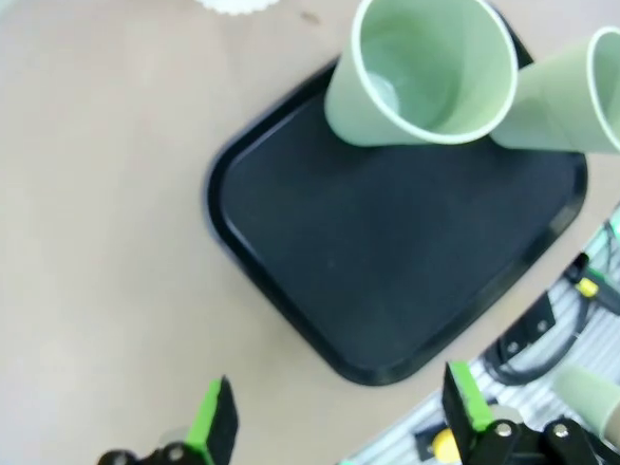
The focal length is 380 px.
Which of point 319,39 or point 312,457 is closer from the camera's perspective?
point 319,39

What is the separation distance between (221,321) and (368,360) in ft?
0.458

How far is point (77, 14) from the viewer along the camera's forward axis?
27.2 cm

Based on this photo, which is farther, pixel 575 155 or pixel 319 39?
pixel 575 155

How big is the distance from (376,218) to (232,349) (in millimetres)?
172

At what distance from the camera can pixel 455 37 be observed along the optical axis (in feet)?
0.634

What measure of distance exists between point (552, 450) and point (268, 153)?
0.281m

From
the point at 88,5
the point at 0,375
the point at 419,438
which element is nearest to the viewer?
the point at 88,5

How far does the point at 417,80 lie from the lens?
0.898 ft

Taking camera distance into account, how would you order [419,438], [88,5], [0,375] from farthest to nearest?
[419,438]
[0,375]
[88,5]

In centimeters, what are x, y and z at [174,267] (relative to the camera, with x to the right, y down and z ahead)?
(-11.5, 3.0, 31.5)

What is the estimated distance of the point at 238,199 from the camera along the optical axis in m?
0.311

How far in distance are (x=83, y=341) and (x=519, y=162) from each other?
0.454 meters

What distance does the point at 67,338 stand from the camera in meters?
0.311

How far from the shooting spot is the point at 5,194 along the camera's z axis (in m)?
0.286

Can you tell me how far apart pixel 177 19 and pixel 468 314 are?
37.9 cm

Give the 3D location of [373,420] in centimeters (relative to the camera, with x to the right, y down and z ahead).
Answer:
(6.4, 18.9, 35.6)

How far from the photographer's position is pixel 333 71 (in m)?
0.300

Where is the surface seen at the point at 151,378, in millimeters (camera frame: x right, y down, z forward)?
(-150, 137, 326)

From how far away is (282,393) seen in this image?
0.341m

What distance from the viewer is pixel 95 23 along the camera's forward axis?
0.276m

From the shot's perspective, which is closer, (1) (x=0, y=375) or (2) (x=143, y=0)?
(2) (x=143, y=0)

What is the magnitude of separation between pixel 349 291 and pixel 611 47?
28.6 cm
